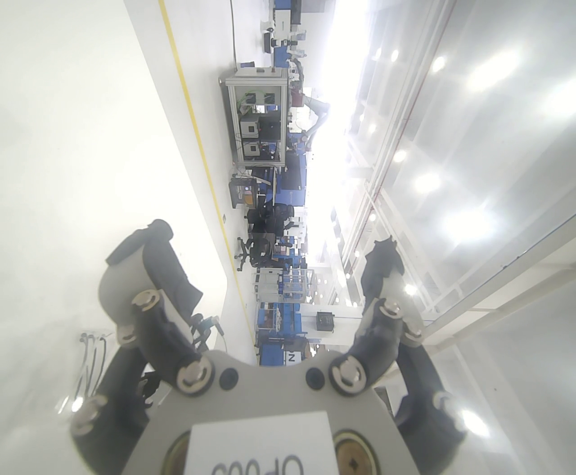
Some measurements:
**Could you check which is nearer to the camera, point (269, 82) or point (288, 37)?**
point (269, 82)

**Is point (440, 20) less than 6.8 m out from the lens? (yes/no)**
yes

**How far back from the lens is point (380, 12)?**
5.14 m

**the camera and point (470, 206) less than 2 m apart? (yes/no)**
no

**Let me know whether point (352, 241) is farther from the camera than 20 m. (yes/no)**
no

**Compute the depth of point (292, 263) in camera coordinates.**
6.09 m

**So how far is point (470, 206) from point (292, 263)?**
4.12 m

